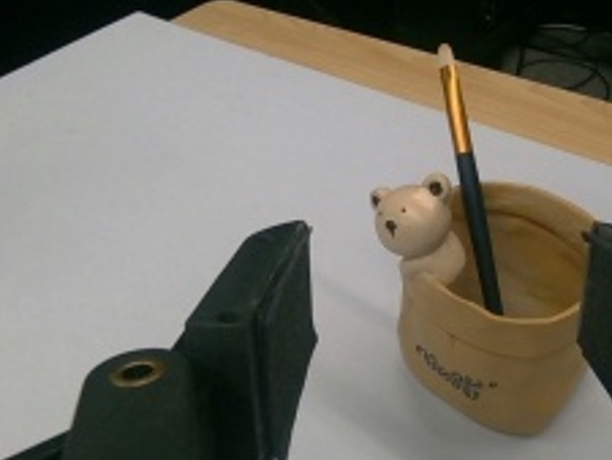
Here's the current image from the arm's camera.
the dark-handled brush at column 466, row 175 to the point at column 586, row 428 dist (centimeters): 11.7
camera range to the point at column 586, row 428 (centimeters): 22.8
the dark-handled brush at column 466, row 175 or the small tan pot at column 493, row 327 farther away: dark-handled brush
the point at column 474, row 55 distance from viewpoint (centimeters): 171.7
